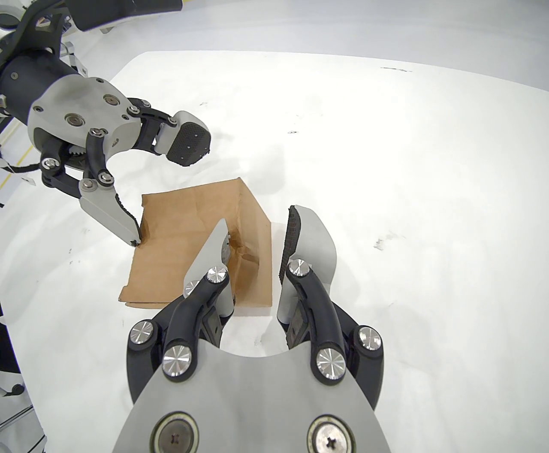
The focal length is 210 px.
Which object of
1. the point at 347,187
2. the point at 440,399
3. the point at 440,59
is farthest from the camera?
the point at 440,59

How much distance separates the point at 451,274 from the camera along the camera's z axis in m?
0.141

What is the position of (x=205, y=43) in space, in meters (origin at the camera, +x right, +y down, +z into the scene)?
(-0.476, -1.554, 1.716)

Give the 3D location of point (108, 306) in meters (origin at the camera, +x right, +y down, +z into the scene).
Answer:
(-0.168, 0.093, 0.227)

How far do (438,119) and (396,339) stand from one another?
0.209 meters

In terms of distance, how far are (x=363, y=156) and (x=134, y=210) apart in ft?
0.928

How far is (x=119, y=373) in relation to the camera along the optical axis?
0.632ft

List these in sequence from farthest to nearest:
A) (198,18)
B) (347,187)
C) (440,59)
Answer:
(198,18) > (440,59) > (347,187)

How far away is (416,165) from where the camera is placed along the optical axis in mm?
179

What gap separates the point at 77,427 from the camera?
0.603ft

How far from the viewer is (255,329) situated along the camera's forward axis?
0.170m

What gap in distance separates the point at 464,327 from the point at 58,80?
1.087ft

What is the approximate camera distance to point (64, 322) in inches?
9.39

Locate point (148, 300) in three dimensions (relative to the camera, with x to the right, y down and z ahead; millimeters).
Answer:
(-70, 49, 129)

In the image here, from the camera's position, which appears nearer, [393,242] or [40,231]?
[393,242]

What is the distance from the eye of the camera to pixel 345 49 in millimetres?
1192

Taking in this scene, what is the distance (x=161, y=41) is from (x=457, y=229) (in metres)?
2.917

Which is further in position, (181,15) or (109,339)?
(181,15)

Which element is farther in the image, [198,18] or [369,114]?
[198,18]

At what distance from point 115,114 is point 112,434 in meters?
0.278

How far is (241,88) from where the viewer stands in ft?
0.996

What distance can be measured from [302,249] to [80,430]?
287 mm

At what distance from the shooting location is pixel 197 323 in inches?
2.70
